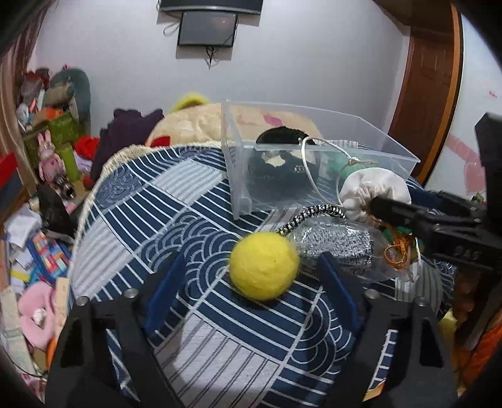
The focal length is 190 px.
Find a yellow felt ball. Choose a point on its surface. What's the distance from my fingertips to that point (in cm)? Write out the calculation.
Where the fingertips would meet: at (251, 253), depth ≈ 13.1 cm
Yellow felt ball: at (264, 266), depth ≈ 11.1 cm
Forward = object depth - fingertip depth = 11.1 - 13.1 = -2.0 cm
Right of the fingertips ≈ 0.8 cm
Down from the fingertips ≈ 0.3 cm
Distance = √(forward² + right² + down²) = √((-2.0)² + 0.8² + 0.3²) = 2.2 cm
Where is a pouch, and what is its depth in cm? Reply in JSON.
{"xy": [373, 191], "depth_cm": 14.0}
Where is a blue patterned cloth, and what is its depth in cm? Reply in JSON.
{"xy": [163, 201], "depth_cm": 19.4}
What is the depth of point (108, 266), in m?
0.127
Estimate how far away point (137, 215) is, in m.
0.175
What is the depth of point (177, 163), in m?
0.252
